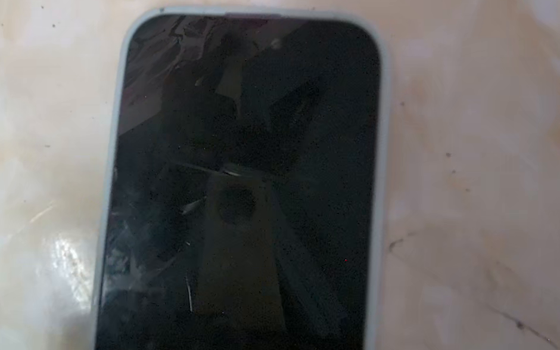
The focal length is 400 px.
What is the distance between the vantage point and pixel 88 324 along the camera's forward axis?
11.0 centimetres

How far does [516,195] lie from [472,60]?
0.121ft

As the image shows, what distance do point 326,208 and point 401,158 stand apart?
28 millimetres

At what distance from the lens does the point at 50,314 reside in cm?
10.8

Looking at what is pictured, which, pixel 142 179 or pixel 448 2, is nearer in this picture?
pixel 142 179

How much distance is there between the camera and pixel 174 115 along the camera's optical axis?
10.9cm

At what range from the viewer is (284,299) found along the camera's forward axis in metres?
0.111

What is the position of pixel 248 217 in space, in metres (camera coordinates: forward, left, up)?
(0.110, 0.010, -0.011)

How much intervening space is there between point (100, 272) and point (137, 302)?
0.044ft

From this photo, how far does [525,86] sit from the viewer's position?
0.132 m

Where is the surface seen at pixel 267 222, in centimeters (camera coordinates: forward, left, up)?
(11.1, 0.5, -1.2)

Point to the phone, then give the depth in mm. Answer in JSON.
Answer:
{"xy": [235, 231], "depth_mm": 110}

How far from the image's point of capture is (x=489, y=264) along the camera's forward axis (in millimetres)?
127

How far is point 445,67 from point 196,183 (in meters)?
0.078

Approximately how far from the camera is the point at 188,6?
121 mm

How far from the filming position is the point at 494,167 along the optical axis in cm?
12.9

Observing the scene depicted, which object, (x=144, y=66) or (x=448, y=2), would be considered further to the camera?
(x=448, y=2)
